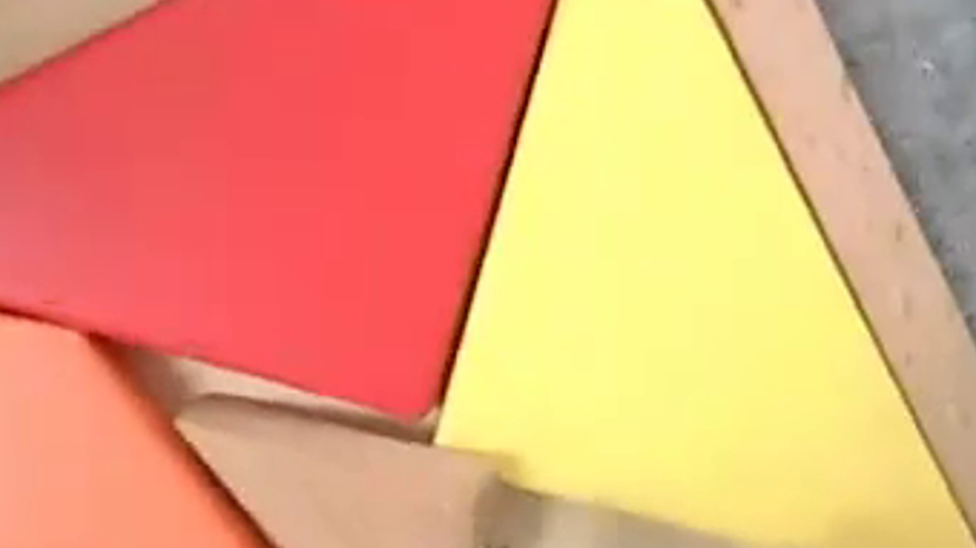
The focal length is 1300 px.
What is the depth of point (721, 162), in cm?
14.2
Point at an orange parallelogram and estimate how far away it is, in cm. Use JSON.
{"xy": [35, 466], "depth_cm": 13.7}
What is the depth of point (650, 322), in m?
0.143
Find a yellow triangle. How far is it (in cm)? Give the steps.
Pixel: (667, 282)
Opposite edges: (447, 398), (812, 216)
Apparent size = √((812 - 447)² + (398 - 216)²) = 408 px
Real size ≈ 4.5 cm
Distance = focal length × real size / apparent size = 1300 × 4.5 / 408 = 14.3 cm
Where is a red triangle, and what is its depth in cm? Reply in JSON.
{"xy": [225, 182], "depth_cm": 13.5}
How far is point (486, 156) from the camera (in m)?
0.138
